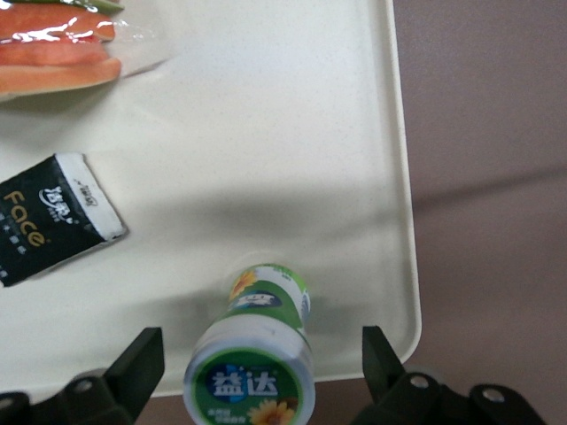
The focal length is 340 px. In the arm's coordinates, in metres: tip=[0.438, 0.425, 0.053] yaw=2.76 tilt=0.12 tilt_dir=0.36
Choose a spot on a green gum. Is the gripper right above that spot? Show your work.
Green gum: at (257, 354)
Spot straight below the gripper: (266, 330)
Error right in the picture: about 0.002 m
Error up in the picture: about 0.009 m, ignoring height (the point only appears below the landing spot because of the viewpoint)
Picture right, in the arm's axes = (cos(yaw), sin(yaw)) = (cos(2.76), sin(2.76)) = (-0.928, 0.372)
Picture up, in the arm's axes = (-sin(yaw), cos(yaw)) = (-0.372, -0.928)
Move = error right * picture right + error up * picture up = 0.002 * (-0.928, 0.372) + 0.009 * (-0.372, -0.928) = (-0.005, -0.008) m
Goal = tip + move = (0.438, 0.425) + (-0.005, -0.008) = (0.433, 0.417) m
Length of the move = sqrt((-0.005)^2 + (-0.008)^2) = 0.009 m
Lined up (within 0.02 m)? 0.009 < 0.02, so yes
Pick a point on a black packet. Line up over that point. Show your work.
Black packet: at (53, 217)
Spot straight below the gripper: (266, 330)
Error right in the picture: about -0.121 m
Error up in the picture: about 0.046 m
Picture right, in the arm's axes = (cos(yaw), sin(yaw)) = (cos(2.76), sin(2.76)) = (-0.928, 0.372)
Picture up, in the arm's axes = (-sin(yaw), cos(yaw)) = (-0.372, -0.928)
Move = error right * picture right + error up * picture up = -0.121 * (-0.928, 0.372) + 0.046 * (-0.372, -0.928) = (0.095, -0.088) m
Goal = tip + move = (0.438, 0.425) + (0.095, -0.088) = (0.533, 0.337) m
Length of the move = sqrt(0.095^2 + (-0.088)^2) = 0.129 m
Lined up before moving (within 0.02 m)? 0.129 >= 0.02, so no
